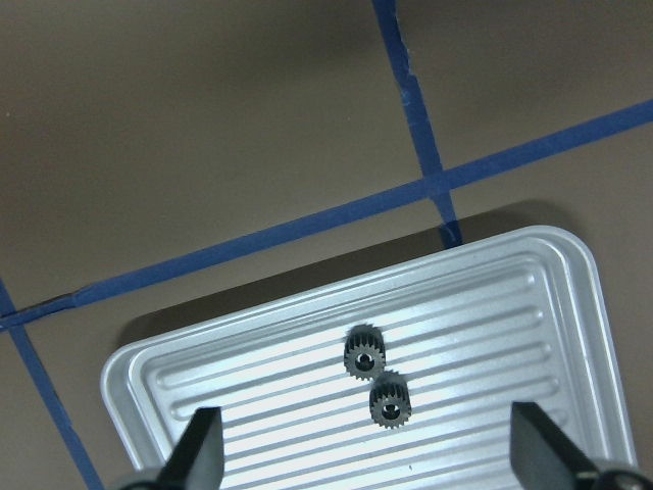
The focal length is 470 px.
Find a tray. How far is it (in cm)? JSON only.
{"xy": [572, 265], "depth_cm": 23.0}
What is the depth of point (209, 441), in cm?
12.9
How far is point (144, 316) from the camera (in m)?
0.256
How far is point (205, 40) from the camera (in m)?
0.223
